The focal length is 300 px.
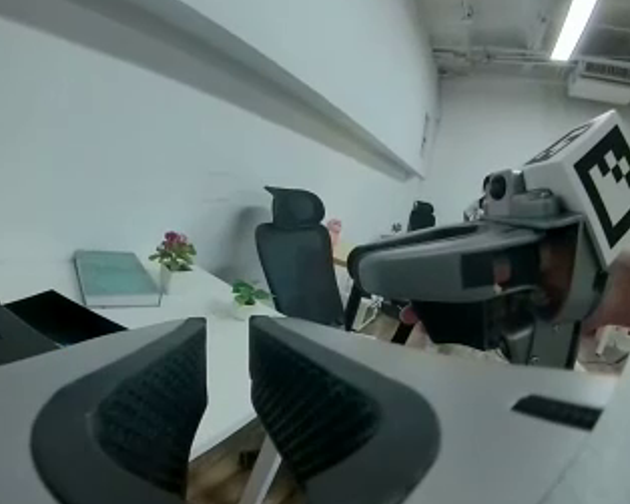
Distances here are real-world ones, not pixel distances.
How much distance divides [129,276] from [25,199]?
317mm

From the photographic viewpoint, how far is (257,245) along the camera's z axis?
3.320 ft

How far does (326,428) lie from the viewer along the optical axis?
8.8cm

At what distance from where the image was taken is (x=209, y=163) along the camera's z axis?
3.203 ft

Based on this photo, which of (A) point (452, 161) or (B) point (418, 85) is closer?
(B) point (418, 85)

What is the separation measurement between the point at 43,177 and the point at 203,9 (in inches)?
23.78

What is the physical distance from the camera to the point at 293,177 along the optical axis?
1500 mm

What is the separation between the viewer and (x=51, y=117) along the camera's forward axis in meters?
0.472

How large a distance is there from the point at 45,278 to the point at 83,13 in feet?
2.168

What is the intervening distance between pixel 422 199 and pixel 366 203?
7.052 ft

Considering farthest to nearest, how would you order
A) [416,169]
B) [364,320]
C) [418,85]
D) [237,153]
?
[416,169], [418,85], [364,320], [237,153]

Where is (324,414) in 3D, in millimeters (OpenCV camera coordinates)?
(4, 47, 88)

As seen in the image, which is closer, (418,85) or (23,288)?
(23,288)

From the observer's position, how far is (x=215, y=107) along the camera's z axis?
91.3cm

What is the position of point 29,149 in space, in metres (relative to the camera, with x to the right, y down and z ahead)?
(-0.634, -0.200, 0.457)

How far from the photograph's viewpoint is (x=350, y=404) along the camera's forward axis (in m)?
0.080

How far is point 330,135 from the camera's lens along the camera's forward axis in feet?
5.663

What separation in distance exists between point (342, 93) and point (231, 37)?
79.0 cm

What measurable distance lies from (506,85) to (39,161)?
5225 millimetres

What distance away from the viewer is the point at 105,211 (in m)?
0.693

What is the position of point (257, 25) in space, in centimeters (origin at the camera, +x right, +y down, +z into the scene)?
(-14.5, -70.1, 76.3)

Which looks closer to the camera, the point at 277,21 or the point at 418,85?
the point at 277,21

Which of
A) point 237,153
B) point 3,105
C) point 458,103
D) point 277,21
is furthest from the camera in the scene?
point 458,103
